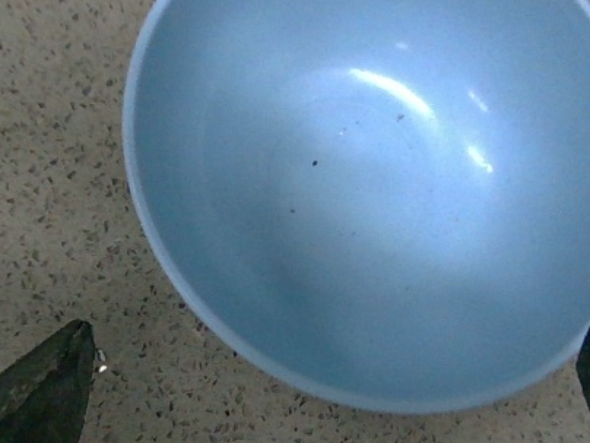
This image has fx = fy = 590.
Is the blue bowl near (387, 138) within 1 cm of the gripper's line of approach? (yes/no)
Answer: No.
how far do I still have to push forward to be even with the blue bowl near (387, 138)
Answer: Approximately 11.3 cm.
